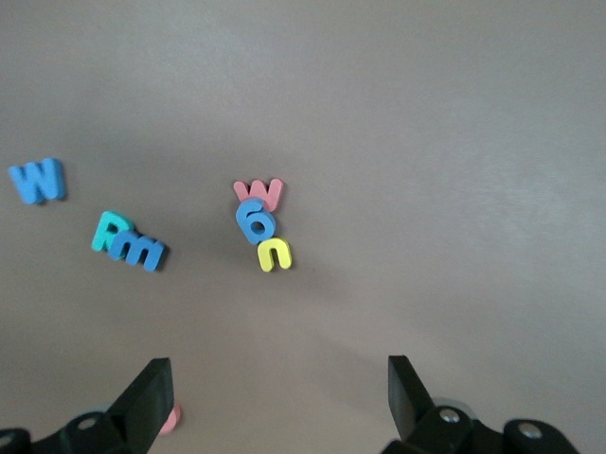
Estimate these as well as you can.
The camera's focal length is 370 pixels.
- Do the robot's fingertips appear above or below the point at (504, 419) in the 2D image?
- In the 2D image, the robot's fingertips are above the point at (504, 419).
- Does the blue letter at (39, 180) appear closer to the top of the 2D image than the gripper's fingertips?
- Yes.
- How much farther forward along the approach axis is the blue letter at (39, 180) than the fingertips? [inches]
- Around 5.1 inches forward.
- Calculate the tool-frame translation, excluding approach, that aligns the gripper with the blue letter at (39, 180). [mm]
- Go 193 millimetres left and 83 millimetres up.
